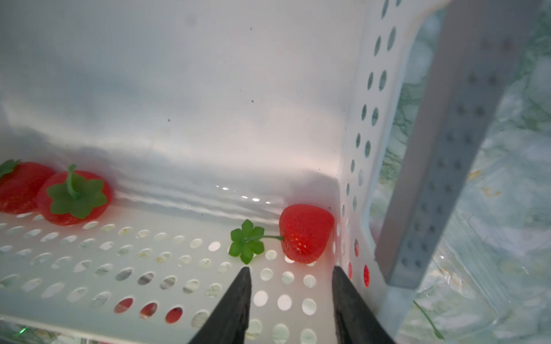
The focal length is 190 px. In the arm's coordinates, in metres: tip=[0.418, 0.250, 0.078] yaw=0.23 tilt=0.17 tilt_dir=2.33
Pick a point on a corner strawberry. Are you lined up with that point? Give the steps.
Corner strawberry: pixel (307, 232)
Going straight down, the gripper lands at: (289, 224)
Gap right in the image: about 0.013 m
Gap up in the image: about -0.004 m
Image right, in the arm's axes = (cos(yaw), sin(yaw)) = (cos(0.23), sin(0.23)) = (0.974, 0.228)
Image up, in the arm's axes = (-sin(yaw), cos(yaw)) = (-0.228, 0.974)
Move = gap right * image right + gap up * image up = 0.013 * (0.974, 0.228) + (-0.004) * (-0.228, 0.974) = (0.014, -0.001) m
Target = tip + move = (0.418, 0.250) + (0.014, -0.001) = (0.432, 0.249) m
Distance to move = sqrt(0.014^2 + (-0.001)^2) = 0.014 m
Lined up (within 0.02 m)? 0.014 < 0.02, so yes
